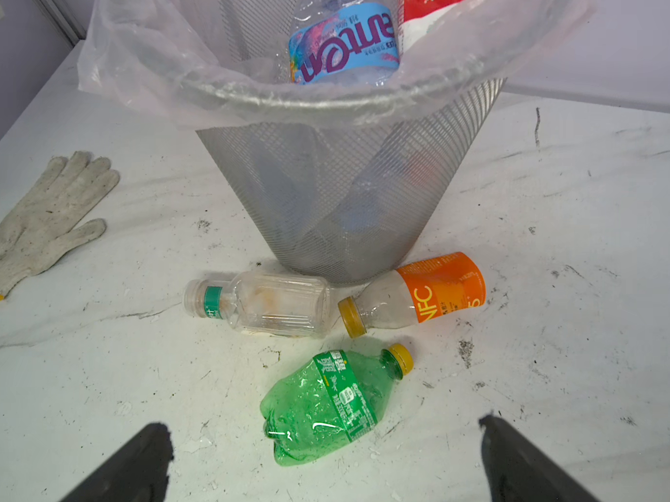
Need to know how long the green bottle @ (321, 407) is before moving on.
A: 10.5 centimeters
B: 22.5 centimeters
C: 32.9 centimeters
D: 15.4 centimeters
D
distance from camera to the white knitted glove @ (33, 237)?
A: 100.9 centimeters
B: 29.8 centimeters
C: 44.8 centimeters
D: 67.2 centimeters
C
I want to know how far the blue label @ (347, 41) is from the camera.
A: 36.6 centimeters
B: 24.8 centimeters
B
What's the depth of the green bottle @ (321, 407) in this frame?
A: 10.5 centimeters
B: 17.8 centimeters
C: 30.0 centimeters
C
